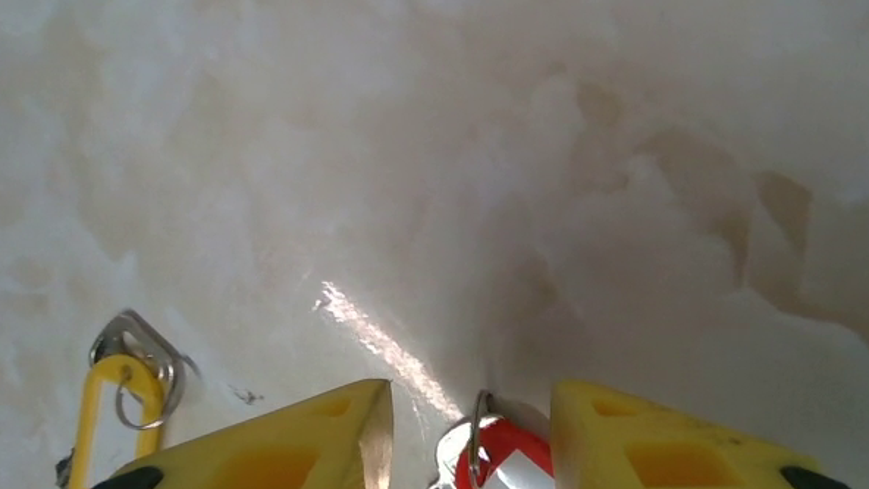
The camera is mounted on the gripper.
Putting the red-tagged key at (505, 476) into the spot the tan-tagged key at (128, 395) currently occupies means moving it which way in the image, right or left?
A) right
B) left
B) left
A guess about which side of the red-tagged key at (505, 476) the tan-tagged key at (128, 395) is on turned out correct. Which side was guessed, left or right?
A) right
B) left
B) left
